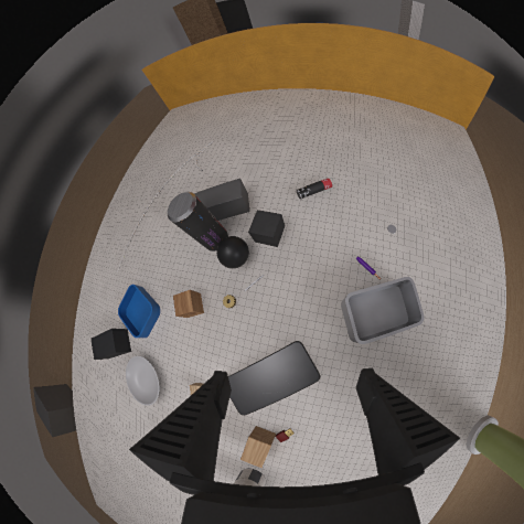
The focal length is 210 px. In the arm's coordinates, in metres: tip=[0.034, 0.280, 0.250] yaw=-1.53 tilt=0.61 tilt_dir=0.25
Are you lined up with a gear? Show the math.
Gear: at (232, 301)
Where the gripper would land if it went straight down: (306, 348)
Offset right in the image ≈ -0.126 m
Offset up in the image ≈ 0.080 m
Image right, in the arm's axes = (cos(yaw), sin(yaw)) = (cos(-1.53), sin(-1.53)) = (0.041, -0.999)
Image up, in the arm's axes = (-sin(yaw), cos(yaw)) = (0.999, 0.041)
Move = offset right * image right + offset up * image up = -0.126 * (0.041, -0.999) + 0.080 * (0.999, 0.041) = (0.075, 0.129) m
New position = tip + move = (0.034, 0.280) + (0.075, 0.129) = (0.109, 0.409) m
Length of the move = sqrt(0.075^2 + 0.129^2) = 0.149 m
Lined up (within 0.02 m)? 0.149 >= 0.02, so no
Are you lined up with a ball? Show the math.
Ball: at (233, 252)
Where the gripper would land if it went straight down: (306, 348)
Offset right in the image ≈ -0.110 m
Offset up in the image ≈ 0.154 m
Image right, in the arm's axes = (cos(yaw), sin(yaw)) = (cos(-1.53), sin(-1.53)) = (0.041, -0.999)
Image up, in the arm's axes = (-sin(yaw), cos(yaw)) = (0.999, 0.041)
Move = offset right * image right + offset up * image up = -0.110 * (0.041, -0.999) + 0.154 * (0.999, 0.041) = (0.149, 0.116) m
New position = tip + move = (0.034, 0.280) + (0.149, 0.116) = (0.183, 0.396) m
Length of the move = sqrt(0.149^2 + 0.116^2) = 0.189 m
Lined up (within 0.02 m)? 0.189 >= 0.02, so no
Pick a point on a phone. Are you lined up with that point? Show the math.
Phone: at (273, 378)
Where the gripper would land if it went straight down: (306, 348)
Offset right in the image ≈ -0.055 m
Offset up in the image ≈ -0.050 m
Image right, in the arm's axes = (cos(yaw), sin(yaw)) = (cos(-1.53), sin(-1.53)) = (0.041, -0.999)
Image up, in the arm's axes = (-sin(yaw), cos(yaw)) = (0.999, 0.041)
Move = offset right * image right + offset up * image up = -0.055 * (0.041, -0.999) + (-0.050) * (0.999, 0.041) = (-0.052, 0.053) m
New position = tip + move = (0.034, 0.280) + (-0.052, 0.053) = (-0.018, 0.333) m
Length of the move = sqrt((-0.052)^2 + 0.053^2) = 0.074 m
Lined up (within 0.02 m)? 0.074 >= 0.02, so no
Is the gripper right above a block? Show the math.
Block: at (257, 446)
Where the gripper would land if it went straight down: (306, 348)
Offset right in the image ≈ -0.075 m
Offset up in the image ≈ -0.159 m
Image right, in the arm's axes = (cos(yaw), sin(yaw)) = (cos(-1.53), sin(-1.53)) = (0.041, -0.999)
Image up, in the arm's axes = (-sin(yaw), cos(yaw)) = (0.999, 0.041)
Move = offset right * image right + offset up * image up = -0.075 * (0.041, -0.999) + (-0.159) * (0.999, 0.041) = (-0.162, 0.068) m
New position = tip + move = (0.034, 0.280) + (-0.162, 0.068) = (-0.128, 0.348) m
Length of the move = sqrt((-0.162)^2 + 0.068^2) = 0.176 m
Lined up (within 0.02 m)? 0.176 >= 0.02, so no
